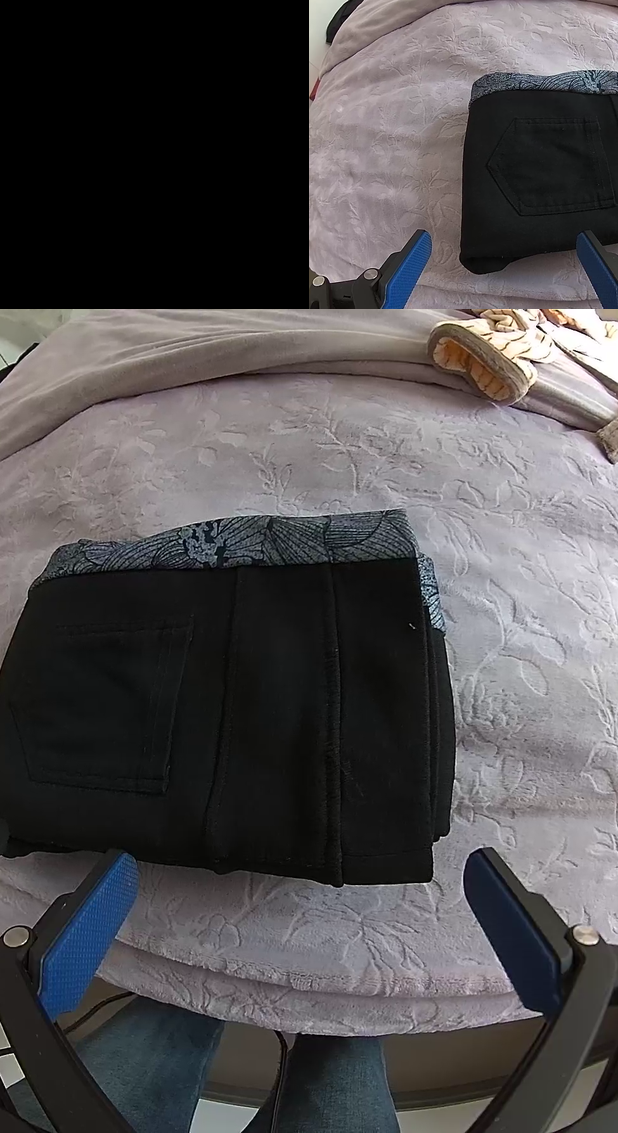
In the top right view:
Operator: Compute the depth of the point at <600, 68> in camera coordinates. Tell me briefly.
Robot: Roughly 24.9 cm.
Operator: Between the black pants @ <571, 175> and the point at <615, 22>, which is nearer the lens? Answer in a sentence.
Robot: That's the black pants @ <571, 175>.
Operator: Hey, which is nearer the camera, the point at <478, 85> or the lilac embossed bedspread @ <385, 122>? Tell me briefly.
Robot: Closer: the point at <478, 85>
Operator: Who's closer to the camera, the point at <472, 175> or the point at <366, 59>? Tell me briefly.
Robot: Looks like the point at <472, 175>.
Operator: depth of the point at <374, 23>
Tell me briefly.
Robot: 39.1 cm from the camera.
